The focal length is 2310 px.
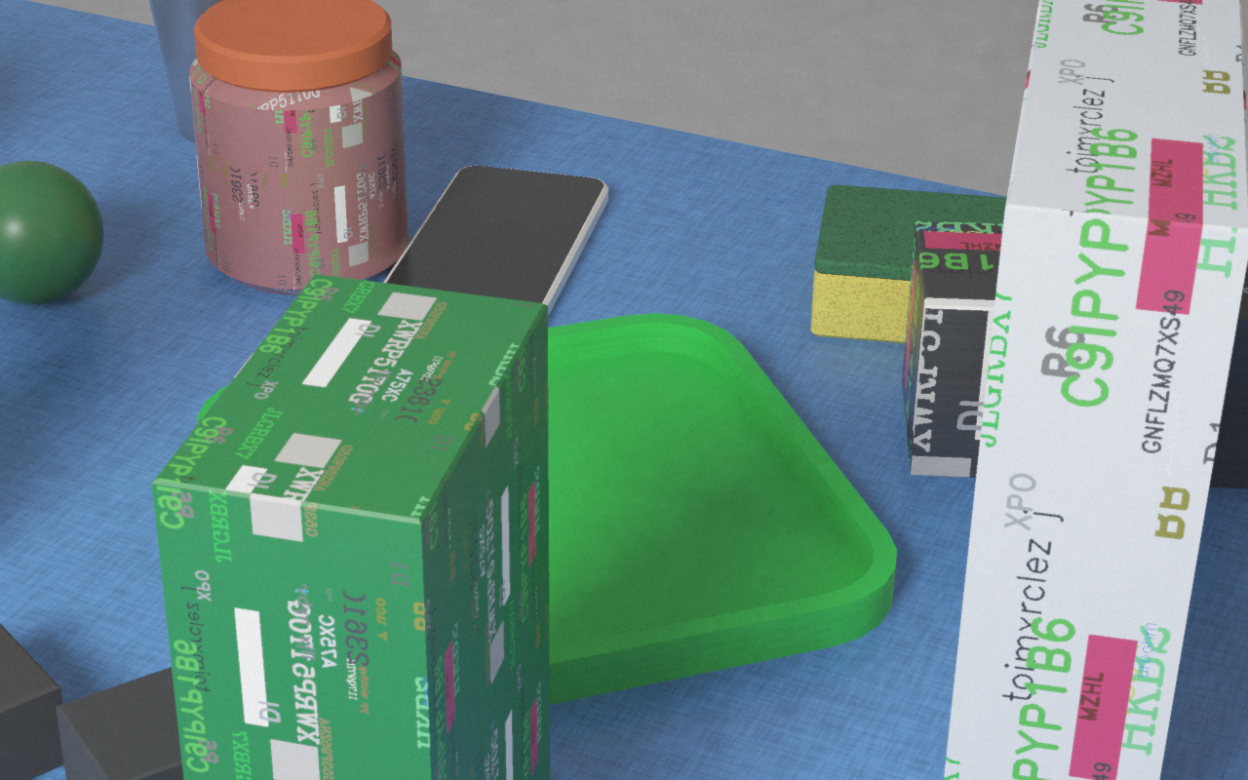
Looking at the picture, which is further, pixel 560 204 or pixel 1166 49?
pixel 560 204

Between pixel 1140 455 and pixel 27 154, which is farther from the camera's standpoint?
pixel 27 154

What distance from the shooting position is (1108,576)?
1.868 feet

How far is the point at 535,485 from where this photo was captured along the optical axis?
58.5cm

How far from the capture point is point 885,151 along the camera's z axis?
107.18 inches

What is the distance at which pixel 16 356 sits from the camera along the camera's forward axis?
88.7 cm

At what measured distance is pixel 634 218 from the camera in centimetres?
99.4

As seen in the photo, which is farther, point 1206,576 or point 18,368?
point 18,368

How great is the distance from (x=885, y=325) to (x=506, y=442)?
373 mm

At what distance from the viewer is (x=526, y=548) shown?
23.04 inches

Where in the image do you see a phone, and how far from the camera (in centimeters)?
(503, 234), 96.2 centimeters

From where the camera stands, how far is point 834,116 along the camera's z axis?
9.211 ft

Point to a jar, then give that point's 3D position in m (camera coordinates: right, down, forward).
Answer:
(299, 140), at (-0.125, -0.096, 0.890)

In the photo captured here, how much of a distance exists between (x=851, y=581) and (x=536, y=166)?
34.2 centimetres

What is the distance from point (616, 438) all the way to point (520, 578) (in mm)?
256

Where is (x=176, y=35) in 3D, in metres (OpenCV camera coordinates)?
(-0.197, -0.157, 1.021)

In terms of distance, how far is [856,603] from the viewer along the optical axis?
73.1cm

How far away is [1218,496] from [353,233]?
0.348m

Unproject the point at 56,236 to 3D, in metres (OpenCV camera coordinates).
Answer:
(-0.219, -0.059, 0.890)
